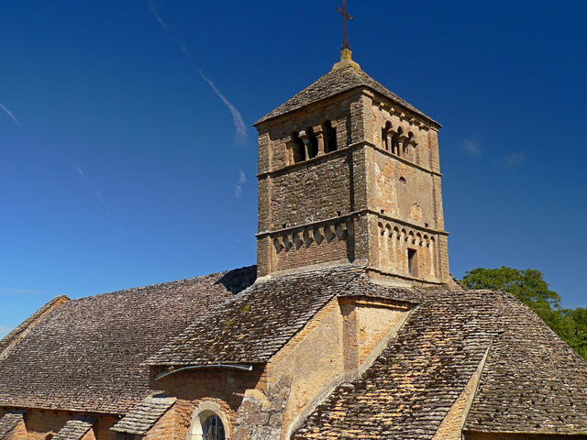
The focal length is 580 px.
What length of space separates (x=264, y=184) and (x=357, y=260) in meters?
5.61

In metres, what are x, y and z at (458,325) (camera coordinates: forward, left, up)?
(16.19, -4.61, -2.96)

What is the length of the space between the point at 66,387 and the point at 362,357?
43.9 feet

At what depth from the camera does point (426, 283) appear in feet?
67.3

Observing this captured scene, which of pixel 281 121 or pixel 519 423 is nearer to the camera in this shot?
pixel 519 423

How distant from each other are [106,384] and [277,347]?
33.4 ft

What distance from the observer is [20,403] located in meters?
24.0

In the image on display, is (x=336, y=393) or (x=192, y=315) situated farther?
(x=192, y=315)

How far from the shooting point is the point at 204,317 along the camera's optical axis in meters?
19.3

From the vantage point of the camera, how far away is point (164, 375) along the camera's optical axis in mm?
16688

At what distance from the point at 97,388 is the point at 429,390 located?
13.4 meters

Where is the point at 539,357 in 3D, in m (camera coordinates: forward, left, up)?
(14.62, -6.22, -3.49)

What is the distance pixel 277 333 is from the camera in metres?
15.4

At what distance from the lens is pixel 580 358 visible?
1499 cm

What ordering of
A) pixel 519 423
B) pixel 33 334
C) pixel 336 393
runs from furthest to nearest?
pixel 33 334, pixel 336 393, pixel 519 423

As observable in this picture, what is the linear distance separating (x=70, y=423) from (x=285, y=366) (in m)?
10.7

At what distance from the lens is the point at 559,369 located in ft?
47.0

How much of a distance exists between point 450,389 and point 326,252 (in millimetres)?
7046

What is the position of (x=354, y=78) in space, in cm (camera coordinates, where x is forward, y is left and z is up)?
(2059, -217, 504)

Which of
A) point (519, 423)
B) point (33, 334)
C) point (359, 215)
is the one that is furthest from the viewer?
point (33, 334)

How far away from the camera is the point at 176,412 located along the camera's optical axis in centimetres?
1650

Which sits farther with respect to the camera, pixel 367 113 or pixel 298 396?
pixel 367 113

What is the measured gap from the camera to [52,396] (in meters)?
23.1
